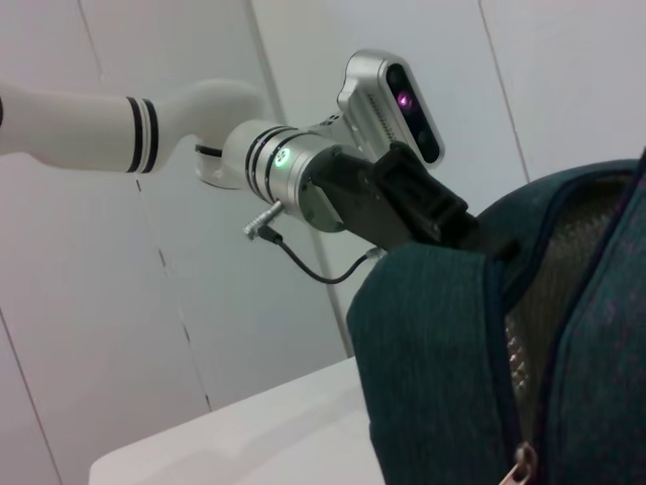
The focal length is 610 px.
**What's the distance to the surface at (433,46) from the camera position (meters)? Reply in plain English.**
The camera is separated from the surface at (433,46) by 0.777m.

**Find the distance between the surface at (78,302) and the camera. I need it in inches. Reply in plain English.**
Relative to the camera, the surface at (78,302) sits at a depth of 53.1in.

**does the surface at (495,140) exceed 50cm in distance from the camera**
Yes

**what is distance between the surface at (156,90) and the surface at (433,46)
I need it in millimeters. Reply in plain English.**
The real-world distance between the surface at (156,90) and the surface at (433,46) is approximately 749mm.

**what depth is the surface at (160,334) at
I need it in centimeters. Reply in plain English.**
The camera is separated from the surface at (160,334) by 139.1cm.

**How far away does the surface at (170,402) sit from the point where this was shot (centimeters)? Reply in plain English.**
In camera coordinates, the surface at (170,402) has a depth of 142.2cm.

